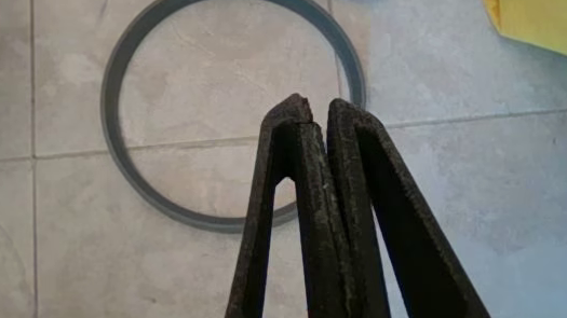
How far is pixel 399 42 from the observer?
0.692 meters

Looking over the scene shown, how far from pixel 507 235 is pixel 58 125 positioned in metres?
0.445

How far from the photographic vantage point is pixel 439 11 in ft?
2.292

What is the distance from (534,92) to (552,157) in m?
0.067

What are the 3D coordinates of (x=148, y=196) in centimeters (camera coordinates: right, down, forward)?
(-13.0, 3.6, 66.2)

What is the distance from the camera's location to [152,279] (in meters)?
0.649

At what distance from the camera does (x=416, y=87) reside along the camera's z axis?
2.244 ft

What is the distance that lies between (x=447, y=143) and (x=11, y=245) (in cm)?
43.0

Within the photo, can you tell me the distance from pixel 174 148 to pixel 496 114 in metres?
0.316

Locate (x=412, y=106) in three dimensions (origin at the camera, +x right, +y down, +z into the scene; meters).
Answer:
(0.125, -0.052, 0.680)

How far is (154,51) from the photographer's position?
2.268ft

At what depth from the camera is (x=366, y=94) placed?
2.237ft

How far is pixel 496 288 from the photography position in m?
0.647

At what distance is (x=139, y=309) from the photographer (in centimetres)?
64.3

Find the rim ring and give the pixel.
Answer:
(224, 92)
